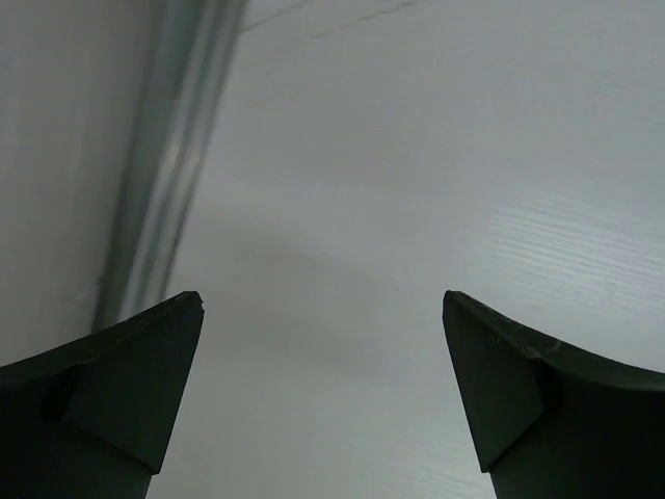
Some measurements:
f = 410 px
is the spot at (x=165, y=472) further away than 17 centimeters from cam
yes
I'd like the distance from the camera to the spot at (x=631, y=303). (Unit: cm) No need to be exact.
27
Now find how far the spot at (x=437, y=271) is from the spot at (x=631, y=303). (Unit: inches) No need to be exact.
5
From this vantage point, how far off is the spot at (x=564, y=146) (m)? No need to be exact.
0.28
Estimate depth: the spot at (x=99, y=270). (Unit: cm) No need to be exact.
38
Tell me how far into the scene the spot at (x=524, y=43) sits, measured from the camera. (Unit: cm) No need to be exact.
28
